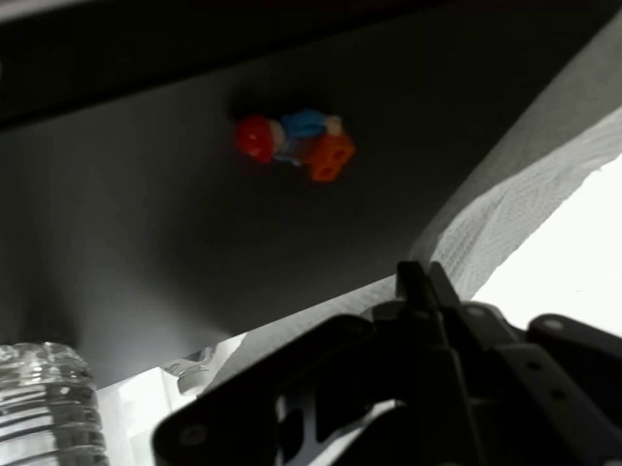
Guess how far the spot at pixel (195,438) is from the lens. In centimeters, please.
8.5 cm
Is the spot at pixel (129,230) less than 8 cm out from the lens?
No
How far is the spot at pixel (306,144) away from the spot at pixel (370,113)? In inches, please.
1.0 in
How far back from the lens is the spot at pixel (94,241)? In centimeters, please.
17.2 cm
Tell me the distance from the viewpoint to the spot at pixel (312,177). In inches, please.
6.6 in
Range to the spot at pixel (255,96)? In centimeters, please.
13.9 cm
